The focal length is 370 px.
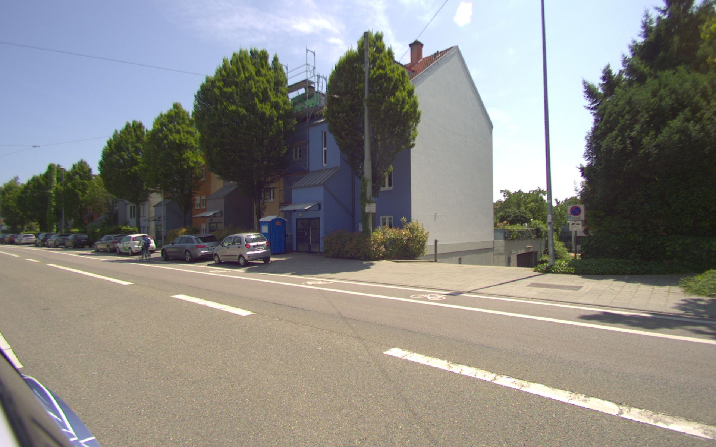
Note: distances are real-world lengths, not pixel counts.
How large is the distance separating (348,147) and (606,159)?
35.6ft

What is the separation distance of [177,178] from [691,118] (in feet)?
104

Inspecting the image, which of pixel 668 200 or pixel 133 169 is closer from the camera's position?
pixel 668 200

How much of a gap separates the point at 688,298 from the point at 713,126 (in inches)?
243

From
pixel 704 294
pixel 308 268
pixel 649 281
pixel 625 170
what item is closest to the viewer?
pixel 704 294

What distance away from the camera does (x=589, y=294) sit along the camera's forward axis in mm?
8696

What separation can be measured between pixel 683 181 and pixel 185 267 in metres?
19.6

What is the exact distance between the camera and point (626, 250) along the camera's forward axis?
497 inches

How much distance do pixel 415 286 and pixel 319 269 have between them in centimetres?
577

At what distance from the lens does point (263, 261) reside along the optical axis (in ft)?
59.7

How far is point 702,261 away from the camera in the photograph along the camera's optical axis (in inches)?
451

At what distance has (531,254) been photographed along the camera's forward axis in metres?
42.8

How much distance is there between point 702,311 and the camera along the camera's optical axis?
6841mm

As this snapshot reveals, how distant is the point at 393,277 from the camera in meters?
12.8

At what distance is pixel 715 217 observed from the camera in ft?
36.6

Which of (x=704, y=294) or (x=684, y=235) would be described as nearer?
(x=704, y=294)

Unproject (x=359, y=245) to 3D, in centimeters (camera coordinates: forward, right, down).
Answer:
(1754, 33, 106)

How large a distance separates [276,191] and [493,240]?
17.2 meters

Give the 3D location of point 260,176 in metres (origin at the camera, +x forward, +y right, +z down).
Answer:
(23.80, -5.90, -2.83)

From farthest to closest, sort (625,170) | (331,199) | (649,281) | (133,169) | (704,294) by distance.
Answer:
1. (133,169)
2. (331,199)
3. (625,170)
4. (649,281)
5. (704,294)

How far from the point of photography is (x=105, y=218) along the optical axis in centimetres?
4766

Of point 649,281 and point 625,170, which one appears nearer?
point 649,281

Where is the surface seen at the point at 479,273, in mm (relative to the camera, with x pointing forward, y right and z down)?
(12786, 4371, 1735)
